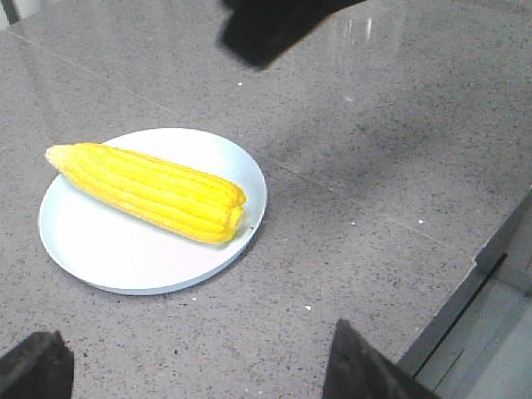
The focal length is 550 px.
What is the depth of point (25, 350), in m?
0.101
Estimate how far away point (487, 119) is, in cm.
48.5
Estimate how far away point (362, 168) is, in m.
0.464
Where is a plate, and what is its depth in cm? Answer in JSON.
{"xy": [112, 249], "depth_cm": 43.2}
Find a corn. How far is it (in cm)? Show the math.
Pixel: (191, 203)
Opposite edges: (133, 214), (153, 156)
Size in pixels = sqrt((153 - 133)^2 + (214 - 156)^2) = 61 px
Actual size: about 4.8 cm
Distance = focal length * actual size / size in pixels = 550 * 4.8 / 61 = 43.3 cm
